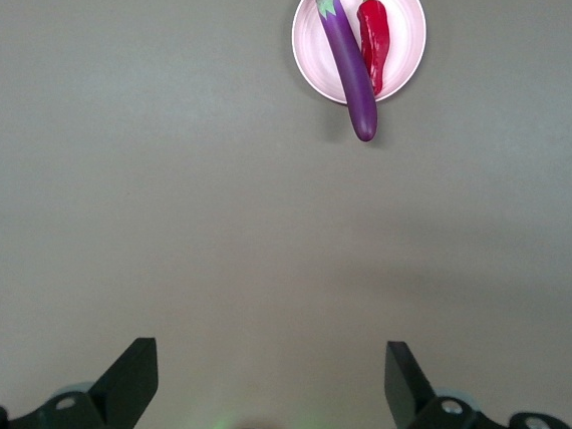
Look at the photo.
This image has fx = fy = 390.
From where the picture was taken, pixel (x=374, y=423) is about 702 millimeters away.
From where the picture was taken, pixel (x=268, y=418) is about 716 millimeters away.
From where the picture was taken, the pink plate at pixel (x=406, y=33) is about 580 millimeters away.
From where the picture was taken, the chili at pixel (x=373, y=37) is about 559 millimeters away.
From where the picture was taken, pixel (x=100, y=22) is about 619 millimeters away.
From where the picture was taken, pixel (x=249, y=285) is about 675 millimeters away.
